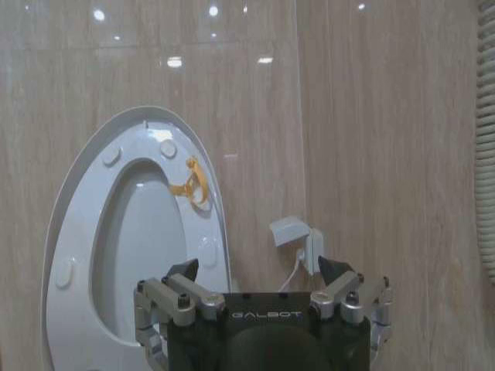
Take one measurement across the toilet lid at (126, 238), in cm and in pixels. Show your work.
Physical span ≈ 37.3 cm
Opposite edges: (46, 238), (226, 238)
Span in pixels = 226 − 46 = 180 px
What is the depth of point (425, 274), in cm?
37.6
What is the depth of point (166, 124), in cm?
61.7
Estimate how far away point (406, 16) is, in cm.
39.4
